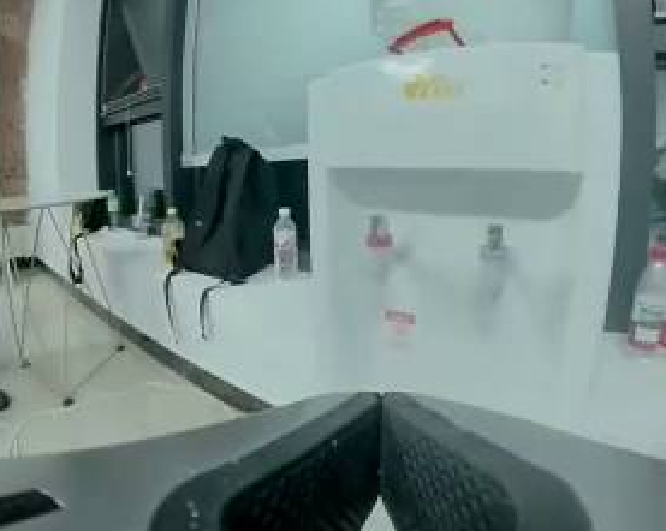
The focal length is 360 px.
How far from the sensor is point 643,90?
527mm

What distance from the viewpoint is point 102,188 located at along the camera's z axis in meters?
2.137

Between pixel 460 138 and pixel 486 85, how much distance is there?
4.9 cm

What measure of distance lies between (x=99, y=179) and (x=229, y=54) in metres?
1.366

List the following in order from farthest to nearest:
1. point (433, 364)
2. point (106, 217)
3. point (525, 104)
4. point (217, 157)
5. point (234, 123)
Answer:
point (106, 217) > point (234, 123) > point (217, 157) > point (433, 364) > point (525, 104)

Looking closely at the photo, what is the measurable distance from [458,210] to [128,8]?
2.508 meters

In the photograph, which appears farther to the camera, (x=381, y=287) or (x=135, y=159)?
(x=135, y=159)

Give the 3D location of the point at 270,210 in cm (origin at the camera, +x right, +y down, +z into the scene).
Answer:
(-21.7, -18.8, 123.8)

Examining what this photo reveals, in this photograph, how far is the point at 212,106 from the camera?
145.9cm

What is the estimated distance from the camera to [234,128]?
4.590ft

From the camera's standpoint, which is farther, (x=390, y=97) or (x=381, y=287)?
(x=381, y=287)

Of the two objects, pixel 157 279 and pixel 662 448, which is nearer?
pixel 662 448

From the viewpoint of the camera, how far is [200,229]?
1253 millimetres

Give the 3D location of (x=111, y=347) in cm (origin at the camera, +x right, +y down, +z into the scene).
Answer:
(-97.9, 37.7, 151.5)

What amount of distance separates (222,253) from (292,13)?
869 mm

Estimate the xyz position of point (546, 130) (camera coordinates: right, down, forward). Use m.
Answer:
(0.164, -0.101, 0.236)

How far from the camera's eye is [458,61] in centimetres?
26.1

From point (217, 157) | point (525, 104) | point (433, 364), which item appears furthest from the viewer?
point (217, 157)

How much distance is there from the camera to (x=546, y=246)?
287 mm

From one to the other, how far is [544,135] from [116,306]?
1.799m

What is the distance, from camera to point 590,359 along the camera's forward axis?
0.874 feet

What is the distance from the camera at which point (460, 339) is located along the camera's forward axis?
36.0 cm

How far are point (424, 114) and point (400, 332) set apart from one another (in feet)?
0.770
